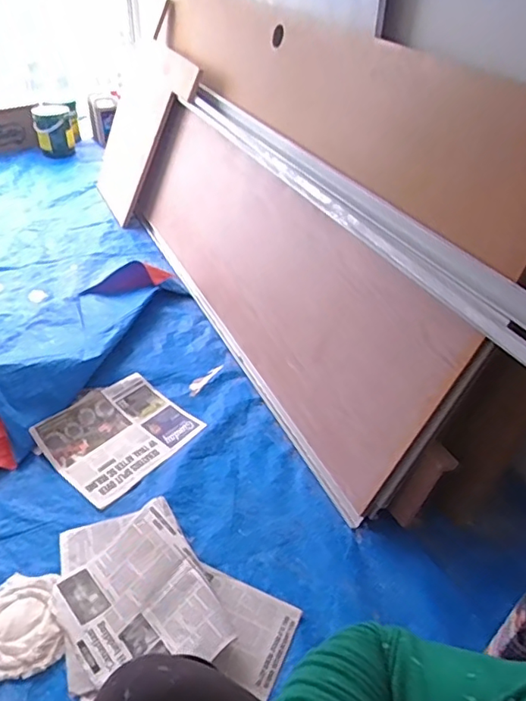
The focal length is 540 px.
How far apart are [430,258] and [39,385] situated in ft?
3.051

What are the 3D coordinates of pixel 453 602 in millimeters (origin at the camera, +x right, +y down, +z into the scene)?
(350, 465, 995)

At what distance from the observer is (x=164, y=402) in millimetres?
1370

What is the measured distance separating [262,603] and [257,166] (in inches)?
42.46

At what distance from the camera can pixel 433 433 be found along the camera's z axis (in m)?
1.014

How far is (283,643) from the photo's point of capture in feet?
3.035

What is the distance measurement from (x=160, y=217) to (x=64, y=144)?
98.6 cm

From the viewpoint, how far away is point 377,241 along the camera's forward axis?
1072mm

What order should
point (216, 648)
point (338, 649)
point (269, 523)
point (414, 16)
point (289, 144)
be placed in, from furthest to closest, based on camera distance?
point (289, 144)
point (414, 16)
point (269, 523)
point (216, 648)
point (338, 649)

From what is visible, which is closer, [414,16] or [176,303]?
[414,16]

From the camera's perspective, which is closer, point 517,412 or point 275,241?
point 517,412

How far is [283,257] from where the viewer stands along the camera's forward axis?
1391 millimetres

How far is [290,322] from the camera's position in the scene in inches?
52.78

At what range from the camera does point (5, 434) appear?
1226mm

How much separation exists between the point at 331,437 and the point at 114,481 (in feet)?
1.598

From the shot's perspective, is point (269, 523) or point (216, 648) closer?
point (216, 648)

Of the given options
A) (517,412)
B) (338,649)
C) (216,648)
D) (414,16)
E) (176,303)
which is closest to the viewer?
(338,649)

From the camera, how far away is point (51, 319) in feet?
5.302

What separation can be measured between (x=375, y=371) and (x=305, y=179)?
19.88 inches

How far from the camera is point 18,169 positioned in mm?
2494

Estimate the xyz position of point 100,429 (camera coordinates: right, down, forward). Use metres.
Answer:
(-0.386, 0.188, 1.284)

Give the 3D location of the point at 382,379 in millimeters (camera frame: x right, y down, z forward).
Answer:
(244, 60, 1105)

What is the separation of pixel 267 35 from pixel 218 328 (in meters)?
0.848
